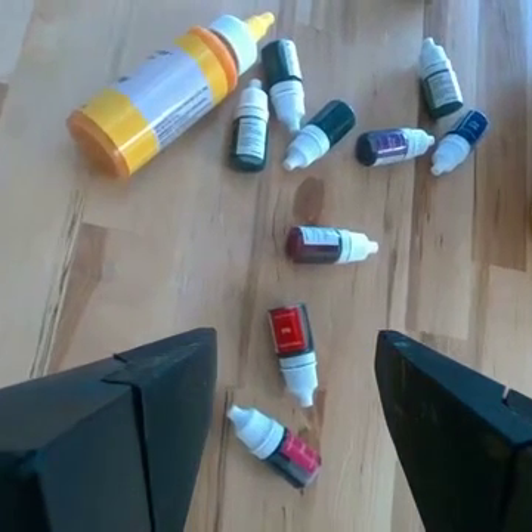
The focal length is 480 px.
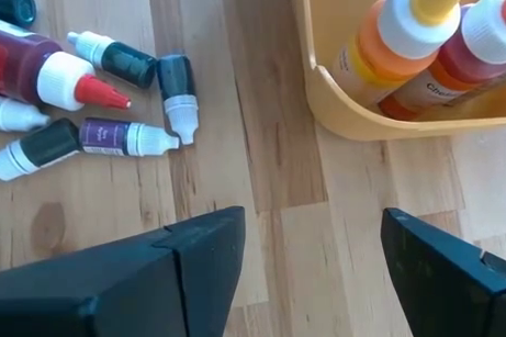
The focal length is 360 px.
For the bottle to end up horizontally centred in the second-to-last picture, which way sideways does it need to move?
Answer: right
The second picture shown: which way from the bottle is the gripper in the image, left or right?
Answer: right
